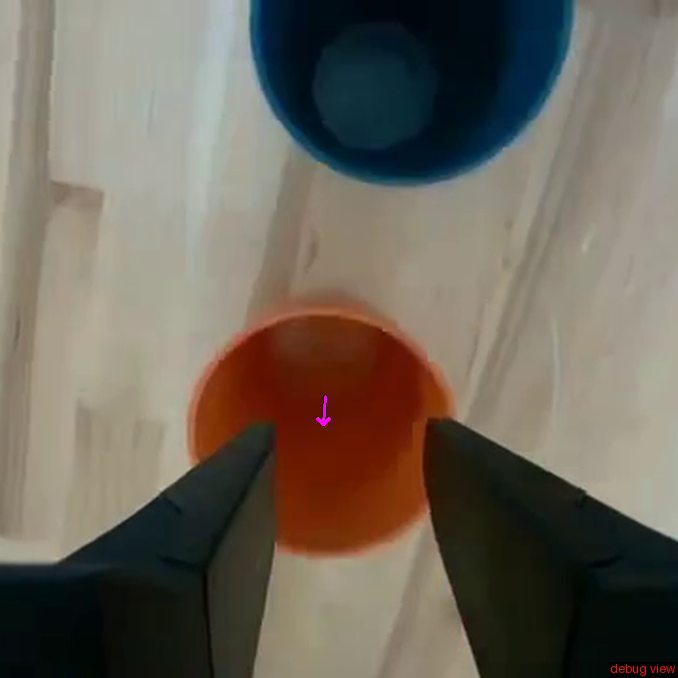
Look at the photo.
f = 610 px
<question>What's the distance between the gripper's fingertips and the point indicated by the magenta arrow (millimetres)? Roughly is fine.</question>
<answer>About 162 millimetres</answer>
